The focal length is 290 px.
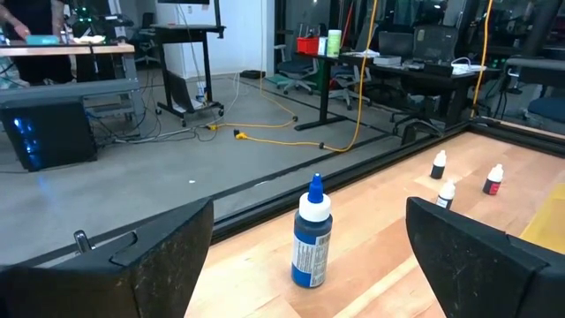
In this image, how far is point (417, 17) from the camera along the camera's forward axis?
10.815 ft

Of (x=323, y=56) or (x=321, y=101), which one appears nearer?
(x=323, y=56)

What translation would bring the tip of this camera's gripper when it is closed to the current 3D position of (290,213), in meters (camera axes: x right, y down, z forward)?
(-0.002, 0.050, 0.277)

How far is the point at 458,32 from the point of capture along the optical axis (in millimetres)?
2915

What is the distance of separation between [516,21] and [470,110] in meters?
1.820

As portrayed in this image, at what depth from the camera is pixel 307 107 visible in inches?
142.70

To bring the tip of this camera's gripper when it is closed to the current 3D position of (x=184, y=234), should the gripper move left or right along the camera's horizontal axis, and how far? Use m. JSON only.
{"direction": "left", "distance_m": 0.039}

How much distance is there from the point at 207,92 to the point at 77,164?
143.5 centimetres

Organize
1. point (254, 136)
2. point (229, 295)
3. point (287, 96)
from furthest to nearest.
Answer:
point (287, 96), point (254, 136), point (229, 295)

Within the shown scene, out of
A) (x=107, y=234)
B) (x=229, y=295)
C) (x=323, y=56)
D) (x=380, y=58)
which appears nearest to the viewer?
(x=229, y=295)

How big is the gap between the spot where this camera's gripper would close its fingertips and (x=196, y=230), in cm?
4.3

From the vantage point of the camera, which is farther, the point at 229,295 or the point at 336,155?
the point at 336,155

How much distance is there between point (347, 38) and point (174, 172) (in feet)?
8.072

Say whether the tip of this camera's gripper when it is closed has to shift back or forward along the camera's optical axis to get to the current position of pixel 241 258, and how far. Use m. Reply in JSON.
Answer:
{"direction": "forward", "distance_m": 0.203}

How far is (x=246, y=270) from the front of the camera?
0.297m

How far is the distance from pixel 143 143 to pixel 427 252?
2772mm

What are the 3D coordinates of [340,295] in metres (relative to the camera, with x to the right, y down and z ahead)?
(0.053, 0.129, 0.275)

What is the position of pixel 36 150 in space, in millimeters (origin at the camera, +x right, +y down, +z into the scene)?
(-1785, -83, 2031)

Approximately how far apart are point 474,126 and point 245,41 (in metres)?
4.390

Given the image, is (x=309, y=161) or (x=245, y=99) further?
(x=245, y=99)

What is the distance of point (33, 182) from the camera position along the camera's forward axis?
192.3cm

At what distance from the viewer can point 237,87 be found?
4.333 meters

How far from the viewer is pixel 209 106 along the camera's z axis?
2.990m

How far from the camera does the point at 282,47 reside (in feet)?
15.356

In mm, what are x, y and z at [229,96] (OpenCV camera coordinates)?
(-746, -885, 3872)

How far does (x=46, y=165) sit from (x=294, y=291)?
254.2 centimetres

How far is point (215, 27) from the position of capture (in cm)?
269.1
